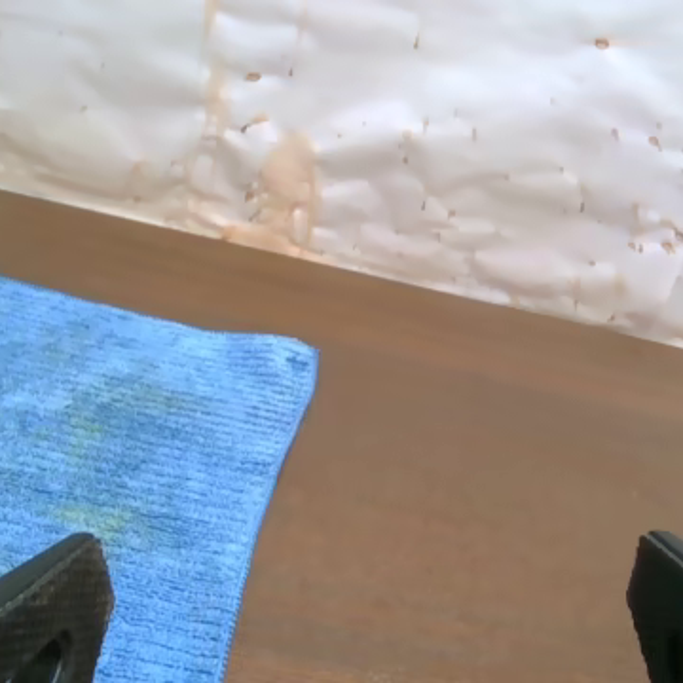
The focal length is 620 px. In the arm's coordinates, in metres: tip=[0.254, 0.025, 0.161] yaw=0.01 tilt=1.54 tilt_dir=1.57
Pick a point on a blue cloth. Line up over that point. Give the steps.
Blue cloth: pixel (2, 416)
Spot straight below the gripper: below the image
Offset right in the image ≈ -0.178 m
Offset up in the image ≈ 0.198 m
Image right, in the arm's axes = (cos(yaw), sin(yaw)) = (cos(0.01), sin(0.01)) = (1.000, 0.010)
Image up, in the arm's axes = (-sin(yaw), cos(yaw)) = (-0.010, 1.000)
Move = offset right × image right + offset up × image up = -0.178 × (1.000, 0.010) + 0.198 × (-0.010, 1.000) = (-0.180, 0.196) m
Goal = tip + move = (0.254, 0.025) + (-0.180, 0.196) = (0.074, 0.221) m
Length of the move = √((-0.180)² + 0.196²) = 0.266 m
Lined up already (within 0.02 m)? 0.266 ≥ 0.02, so no
